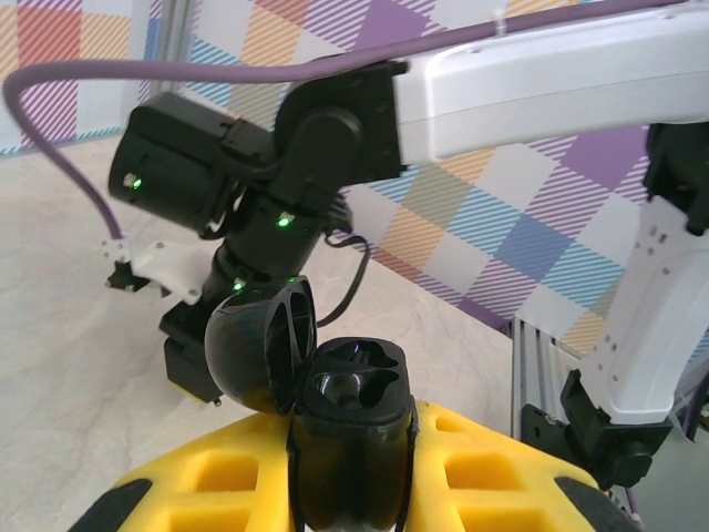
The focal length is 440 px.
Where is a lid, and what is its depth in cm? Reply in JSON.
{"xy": [259, 337], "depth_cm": 6.8}
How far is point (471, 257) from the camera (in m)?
0.73
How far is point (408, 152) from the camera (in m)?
0.23
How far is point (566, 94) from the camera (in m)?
0.22
